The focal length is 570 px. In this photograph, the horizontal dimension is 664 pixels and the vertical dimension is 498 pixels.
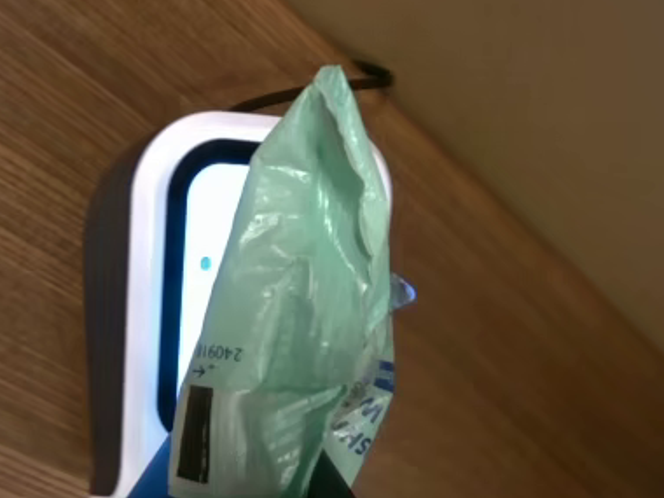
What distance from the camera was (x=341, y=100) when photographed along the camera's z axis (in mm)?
87

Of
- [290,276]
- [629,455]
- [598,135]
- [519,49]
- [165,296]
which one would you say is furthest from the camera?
[629,455]

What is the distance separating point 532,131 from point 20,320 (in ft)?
0.855

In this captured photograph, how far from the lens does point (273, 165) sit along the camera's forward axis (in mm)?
83

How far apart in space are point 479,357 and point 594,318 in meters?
0.128

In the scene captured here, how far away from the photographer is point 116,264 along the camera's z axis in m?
0.147

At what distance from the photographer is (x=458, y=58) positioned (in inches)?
11.11

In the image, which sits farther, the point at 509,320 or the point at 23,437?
the point at 509,320

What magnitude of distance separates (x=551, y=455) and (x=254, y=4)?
0.320 metres

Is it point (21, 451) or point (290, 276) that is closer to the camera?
point (290, 276)

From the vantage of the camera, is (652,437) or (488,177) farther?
(652,437)

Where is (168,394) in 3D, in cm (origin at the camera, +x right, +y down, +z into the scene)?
(-4.5, 4.0, 14.9)

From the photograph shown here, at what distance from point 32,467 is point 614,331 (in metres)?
0.397

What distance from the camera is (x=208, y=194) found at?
147 millimetres

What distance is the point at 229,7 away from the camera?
0.855ft

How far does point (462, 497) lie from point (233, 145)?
0.843 feet

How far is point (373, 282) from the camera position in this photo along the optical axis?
0.276 ft

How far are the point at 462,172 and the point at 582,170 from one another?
0.063 meters

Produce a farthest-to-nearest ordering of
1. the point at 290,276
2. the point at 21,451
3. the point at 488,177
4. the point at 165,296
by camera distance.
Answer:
the point at 488,177 → the point at 21,451 → the point at 165,296 → the point at 290,276

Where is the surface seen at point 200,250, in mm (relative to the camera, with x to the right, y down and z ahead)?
(-35, 0, 148)

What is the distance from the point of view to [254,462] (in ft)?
0.218

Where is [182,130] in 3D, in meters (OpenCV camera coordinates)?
(-0.038, -0.031, 0.141)

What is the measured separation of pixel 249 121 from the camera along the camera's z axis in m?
0.153
